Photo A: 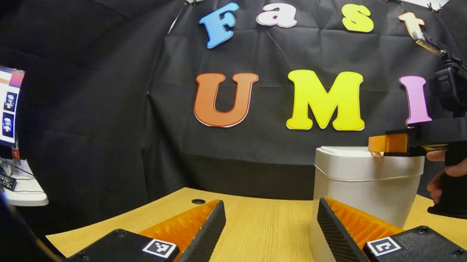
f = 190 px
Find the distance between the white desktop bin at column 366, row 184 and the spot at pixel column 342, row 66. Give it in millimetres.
The vector from the white desktop bin at column 366, row 184 to the spot at pixel column 342, row 66 has a length of 717 millimeters.
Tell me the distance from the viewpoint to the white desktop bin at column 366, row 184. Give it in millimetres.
The distance from the camera to the white desktop bin at column 366, row 184 is 228 millimeters.
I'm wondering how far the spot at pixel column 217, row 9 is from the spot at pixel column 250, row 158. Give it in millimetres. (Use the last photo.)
In the real scene, the spot at pixel column 250, row 158 and the spot at pixel column 217, row 9 are separated by 976 millimeters, point to point.
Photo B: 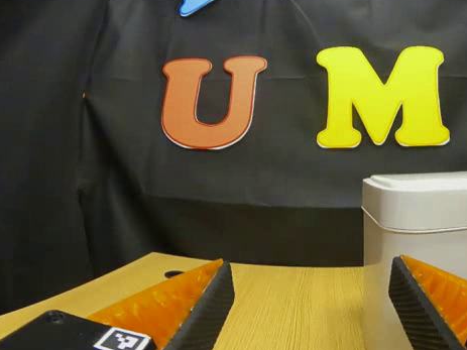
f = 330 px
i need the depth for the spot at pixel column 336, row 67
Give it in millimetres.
From where the picture was taken, the spot at pixel column 336, row 67 is about 752 millimeters away.
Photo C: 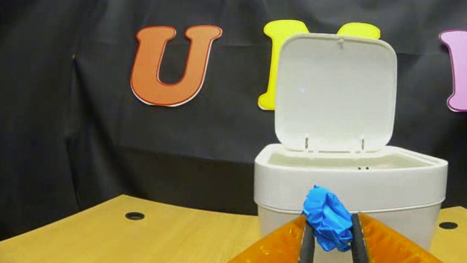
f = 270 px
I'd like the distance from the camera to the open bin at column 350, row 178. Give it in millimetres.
From the viewpoint of this photo, the open bin at column 350, row 178 is 192 millimeters away.
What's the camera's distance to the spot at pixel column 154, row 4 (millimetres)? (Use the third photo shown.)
Relative to the camera, the spot at pixel column 154, row 4 sits at a depth of 837 millimeters.
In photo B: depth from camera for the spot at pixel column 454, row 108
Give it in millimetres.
From where the picture was taken, the spot at pixel column 454, row 108 is about 660 millimeters away.
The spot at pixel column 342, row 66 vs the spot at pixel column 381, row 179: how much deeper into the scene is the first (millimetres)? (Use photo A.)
The range offset of the spot at pixel column 342, row 66 beyond the spot at pixel column 381, row 179 is 497 millimeters.
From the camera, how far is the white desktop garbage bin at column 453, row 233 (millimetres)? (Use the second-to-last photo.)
From where the picture was taken, the white desktop garbage bin at column 453, row 233 is about 234 millimeters away.
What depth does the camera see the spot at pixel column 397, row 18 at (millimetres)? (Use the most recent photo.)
The camera sees the spot at pixel column 397, row 18 at a depth of 629 millimeters.
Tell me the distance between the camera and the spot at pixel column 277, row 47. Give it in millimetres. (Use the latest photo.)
Judging by eye, the spot at pixel column 277, row 47 is 734 millimeters from the camera.
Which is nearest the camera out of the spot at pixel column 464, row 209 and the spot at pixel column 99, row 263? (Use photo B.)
Of the spot at pixel column 464, row 209 and the spot at pixel column 99, row 263, the lower depth value goes to the spot at pixel column 464, row 209.
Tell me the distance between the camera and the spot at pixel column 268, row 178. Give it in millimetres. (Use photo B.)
Seen from the camera, the spot at pixel column 268, row 178 lies at a depth of 809 millimeters.
